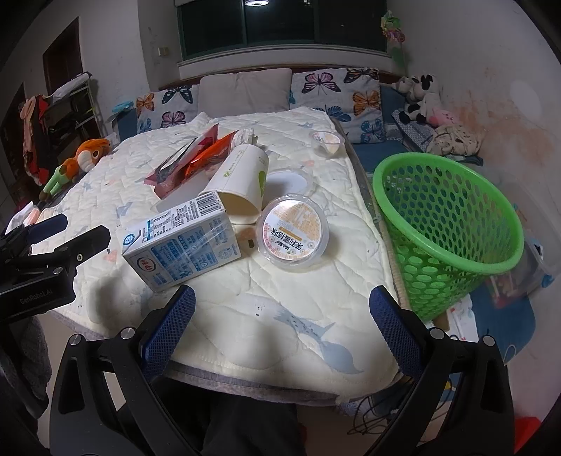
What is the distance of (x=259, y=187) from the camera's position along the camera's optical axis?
237 mm

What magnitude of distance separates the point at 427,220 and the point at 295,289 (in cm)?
36.7

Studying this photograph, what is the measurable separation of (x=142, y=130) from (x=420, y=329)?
169.6cm

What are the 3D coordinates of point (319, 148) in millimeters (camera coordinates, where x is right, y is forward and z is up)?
(68, 370, 140)

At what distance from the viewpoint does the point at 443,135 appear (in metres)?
0.76

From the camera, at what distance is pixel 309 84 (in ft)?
3.41

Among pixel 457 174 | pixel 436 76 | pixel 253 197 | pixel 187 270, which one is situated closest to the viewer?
pixel 187 270

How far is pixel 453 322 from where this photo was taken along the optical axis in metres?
0.40

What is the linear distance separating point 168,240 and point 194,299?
0.09m

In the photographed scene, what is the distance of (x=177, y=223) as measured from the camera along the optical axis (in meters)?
0.17

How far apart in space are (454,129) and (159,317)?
4.042ft

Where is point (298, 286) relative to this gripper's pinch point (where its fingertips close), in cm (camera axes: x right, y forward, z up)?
(1.5, 7.2, -2.1)

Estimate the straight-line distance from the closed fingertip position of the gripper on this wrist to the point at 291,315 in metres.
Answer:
0.07

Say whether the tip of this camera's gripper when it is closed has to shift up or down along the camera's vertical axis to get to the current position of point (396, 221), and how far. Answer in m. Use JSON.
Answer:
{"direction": "up", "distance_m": 0.042}

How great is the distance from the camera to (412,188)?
358mm

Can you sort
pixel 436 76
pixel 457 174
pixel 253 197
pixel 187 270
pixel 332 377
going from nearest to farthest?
pixel 332 377 → pixel 187 270 → pixel 253 197 → pixel 457 174 → pixel 436 76

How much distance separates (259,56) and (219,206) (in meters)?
2.04

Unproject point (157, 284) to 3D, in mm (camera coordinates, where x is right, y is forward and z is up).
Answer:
(-128, 190, -60)

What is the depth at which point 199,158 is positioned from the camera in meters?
0.27

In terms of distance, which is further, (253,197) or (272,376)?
(253,197)

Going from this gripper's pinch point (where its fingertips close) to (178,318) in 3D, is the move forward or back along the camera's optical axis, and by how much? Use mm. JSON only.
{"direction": "back", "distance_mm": 42}

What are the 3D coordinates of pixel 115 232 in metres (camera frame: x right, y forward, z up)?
(-0.269, 0.272, -0.010)

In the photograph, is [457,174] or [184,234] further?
[457,174]

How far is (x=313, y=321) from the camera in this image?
6.91 inches

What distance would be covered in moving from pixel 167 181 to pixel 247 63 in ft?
6.44

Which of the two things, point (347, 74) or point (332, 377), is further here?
point (347, 74)

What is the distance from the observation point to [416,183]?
350mm
